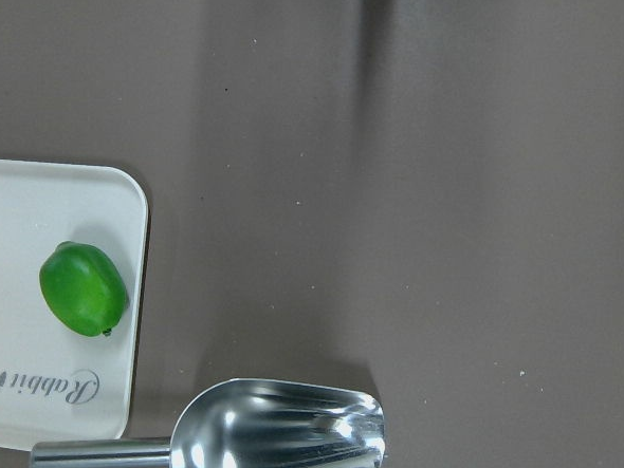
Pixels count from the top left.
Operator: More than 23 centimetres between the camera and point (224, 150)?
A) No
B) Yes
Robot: B) Yes
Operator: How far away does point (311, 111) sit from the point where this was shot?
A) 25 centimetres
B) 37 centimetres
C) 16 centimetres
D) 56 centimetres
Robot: B) 37 centimetres
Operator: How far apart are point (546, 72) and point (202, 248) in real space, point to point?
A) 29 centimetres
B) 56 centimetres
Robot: A) 29 centimetres
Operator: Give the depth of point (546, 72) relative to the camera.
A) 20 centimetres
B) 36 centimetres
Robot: B) 36 centimetres
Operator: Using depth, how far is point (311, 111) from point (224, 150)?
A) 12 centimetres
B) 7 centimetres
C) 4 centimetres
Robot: B) 7 centimetres
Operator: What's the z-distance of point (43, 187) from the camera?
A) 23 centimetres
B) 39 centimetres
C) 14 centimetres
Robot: B) 39 centimetres
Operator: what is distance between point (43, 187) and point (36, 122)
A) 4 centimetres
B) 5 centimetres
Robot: B) 5 centimetres
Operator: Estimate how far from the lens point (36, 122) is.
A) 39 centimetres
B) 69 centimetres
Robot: A) 39 centimetres
